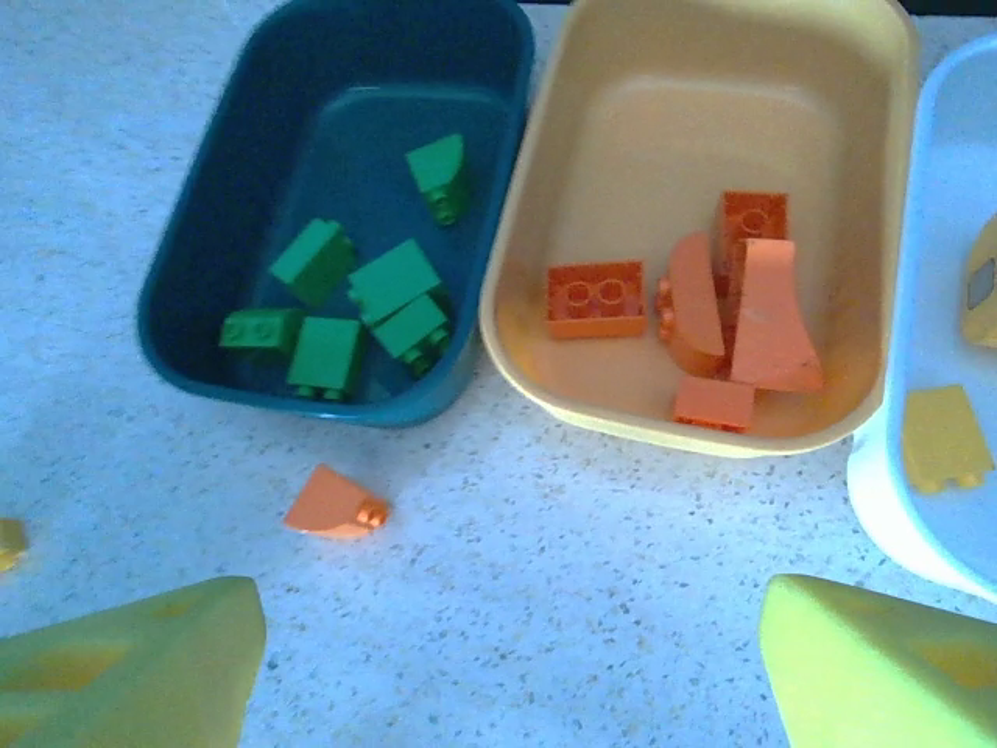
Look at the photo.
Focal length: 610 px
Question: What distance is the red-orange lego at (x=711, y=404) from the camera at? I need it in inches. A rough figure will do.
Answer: 10

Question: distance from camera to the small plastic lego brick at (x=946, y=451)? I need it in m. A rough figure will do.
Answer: 0.25

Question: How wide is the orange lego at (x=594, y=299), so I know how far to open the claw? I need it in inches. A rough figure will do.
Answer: 2

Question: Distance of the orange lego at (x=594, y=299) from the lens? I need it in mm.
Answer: 300

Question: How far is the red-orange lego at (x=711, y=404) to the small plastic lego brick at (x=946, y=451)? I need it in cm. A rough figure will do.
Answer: 10

